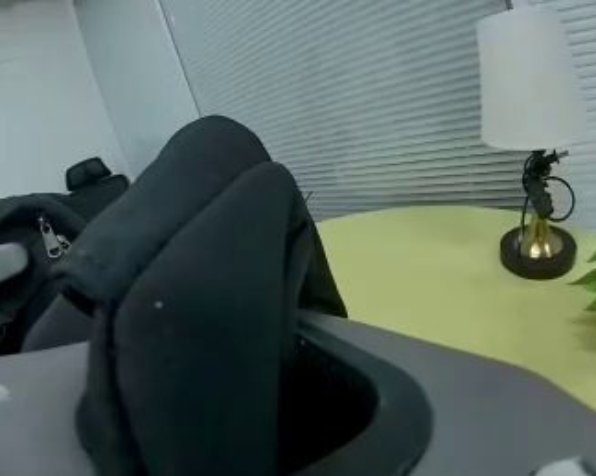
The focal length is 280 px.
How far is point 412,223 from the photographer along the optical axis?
70.5cm

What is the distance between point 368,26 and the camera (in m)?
0.546

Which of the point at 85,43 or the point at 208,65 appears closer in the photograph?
the point at 208,65

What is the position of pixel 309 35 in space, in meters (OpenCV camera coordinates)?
(0.047, -0.547, 0.631)

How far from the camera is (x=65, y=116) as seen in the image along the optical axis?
1.472 m

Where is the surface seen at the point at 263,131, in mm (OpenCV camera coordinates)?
(-116, -369, 912)

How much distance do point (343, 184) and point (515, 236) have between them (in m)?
0.506

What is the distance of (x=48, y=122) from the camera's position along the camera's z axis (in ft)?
4.618

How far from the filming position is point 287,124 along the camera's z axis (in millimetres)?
843

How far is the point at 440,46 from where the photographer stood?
19.65 inches

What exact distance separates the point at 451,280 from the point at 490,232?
163 millimetres

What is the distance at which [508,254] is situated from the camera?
0.456 meters

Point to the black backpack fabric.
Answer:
(199,370)

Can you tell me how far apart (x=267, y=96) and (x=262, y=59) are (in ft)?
0.404

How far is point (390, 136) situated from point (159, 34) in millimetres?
1089

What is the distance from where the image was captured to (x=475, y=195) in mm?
659

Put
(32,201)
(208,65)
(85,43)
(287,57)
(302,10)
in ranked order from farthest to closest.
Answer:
(85,43) > (208,65) > (287,57) > (302,10) > (32,201)

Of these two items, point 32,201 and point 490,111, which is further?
point 490,111
